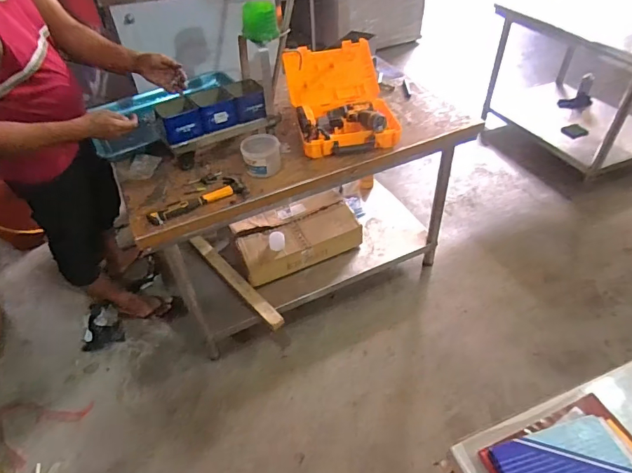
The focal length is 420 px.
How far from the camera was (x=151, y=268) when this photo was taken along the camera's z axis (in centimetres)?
199.1

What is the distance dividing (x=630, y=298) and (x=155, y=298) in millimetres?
2005

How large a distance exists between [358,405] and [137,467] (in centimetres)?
77.0

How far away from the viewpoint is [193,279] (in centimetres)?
186.3

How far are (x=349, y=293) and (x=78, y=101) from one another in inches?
45.77

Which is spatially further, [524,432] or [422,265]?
[422,265]

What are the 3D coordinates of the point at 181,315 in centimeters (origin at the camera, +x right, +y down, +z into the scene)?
(-57.4, 33.8, 180.1)

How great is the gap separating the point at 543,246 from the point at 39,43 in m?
2.041

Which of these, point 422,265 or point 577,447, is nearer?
point 577,447

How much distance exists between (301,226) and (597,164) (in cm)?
147.4

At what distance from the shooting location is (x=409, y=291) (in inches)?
72.37

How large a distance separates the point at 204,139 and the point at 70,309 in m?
1.016

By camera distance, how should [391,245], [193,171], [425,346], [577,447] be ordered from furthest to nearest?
[391,245]
[425,346]
[193,171]
[577,447]

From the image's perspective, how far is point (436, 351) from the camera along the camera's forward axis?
5.442ft

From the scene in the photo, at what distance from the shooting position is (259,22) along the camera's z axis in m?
1.222

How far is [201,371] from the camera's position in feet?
5.320

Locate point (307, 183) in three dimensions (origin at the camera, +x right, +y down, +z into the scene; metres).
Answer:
(-0.026, -0.163, 1.302)

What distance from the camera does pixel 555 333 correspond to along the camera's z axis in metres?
1.656

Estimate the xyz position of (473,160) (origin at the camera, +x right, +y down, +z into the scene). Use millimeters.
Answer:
(897, -432, 2437)

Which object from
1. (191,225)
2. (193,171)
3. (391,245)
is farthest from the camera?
(391,245)

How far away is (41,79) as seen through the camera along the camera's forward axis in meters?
1.116

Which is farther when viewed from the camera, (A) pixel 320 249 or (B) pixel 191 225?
(A) pixel 320 249

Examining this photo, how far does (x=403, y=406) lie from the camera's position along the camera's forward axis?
1533 mm
